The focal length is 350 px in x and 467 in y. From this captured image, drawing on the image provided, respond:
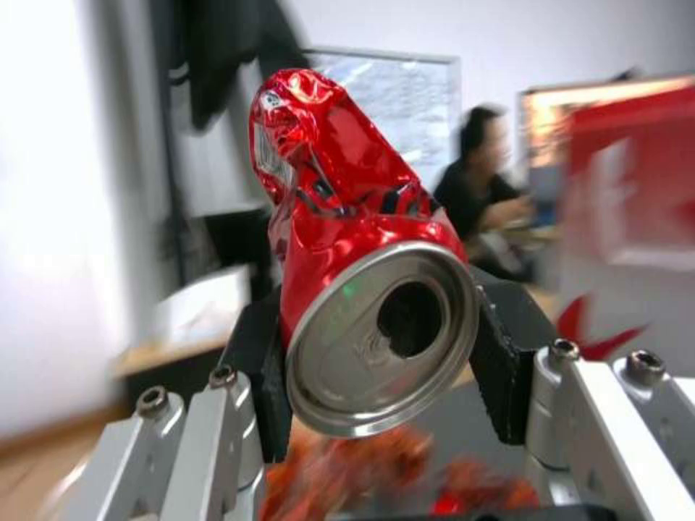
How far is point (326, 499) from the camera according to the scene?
9.64 inches

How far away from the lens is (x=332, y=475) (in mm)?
262

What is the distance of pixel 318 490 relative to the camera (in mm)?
250

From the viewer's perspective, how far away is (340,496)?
24.7 cm

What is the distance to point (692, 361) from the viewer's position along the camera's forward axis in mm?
344

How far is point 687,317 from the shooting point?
359 millimetres
